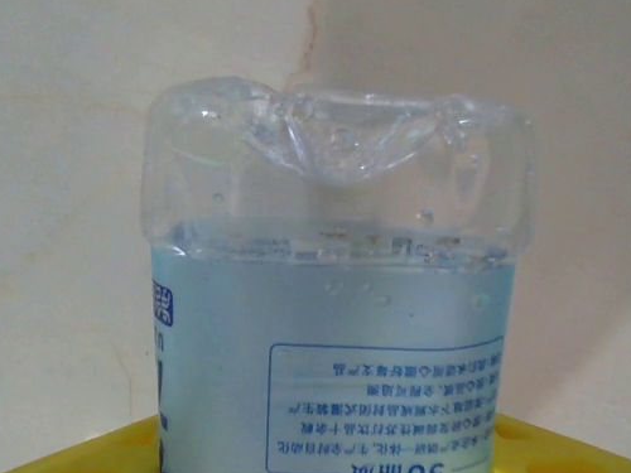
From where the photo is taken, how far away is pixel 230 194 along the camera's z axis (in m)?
0.107

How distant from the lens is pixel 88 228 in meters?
0.116

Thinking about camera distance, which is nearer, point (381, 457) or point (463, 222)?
point (381, 457)

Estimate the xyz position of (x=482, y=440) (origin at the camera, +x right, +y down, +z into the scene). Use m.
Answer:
(0.023, 0.028, 0.066)

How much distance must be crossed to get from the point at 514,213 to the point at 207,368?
94 millimetres

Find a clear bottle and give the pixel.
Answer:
(332, 332)

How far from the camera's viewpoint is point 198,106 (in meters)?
0.110

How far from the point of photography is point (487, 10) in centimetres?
12.2

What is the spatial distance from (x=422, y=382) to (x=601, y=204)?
102 millimetres

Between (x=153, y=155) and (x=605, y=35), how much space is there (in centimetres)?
11.7

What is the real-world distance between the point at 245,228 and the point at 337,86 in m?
0.068

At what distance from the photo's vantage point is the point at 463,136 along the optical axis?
118 mm

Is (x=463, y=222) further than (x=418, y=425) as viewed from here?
Yes

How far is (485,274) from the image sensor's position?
6.2 centimetres

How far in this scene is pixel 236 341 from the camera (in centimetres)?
6.0

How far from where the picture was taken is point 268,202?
0.109 meters

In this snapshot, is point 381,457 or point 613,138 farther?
point 613,138

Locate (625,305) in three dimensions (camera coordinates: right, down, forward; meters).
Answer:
(0.088, 0.020, 0.139)
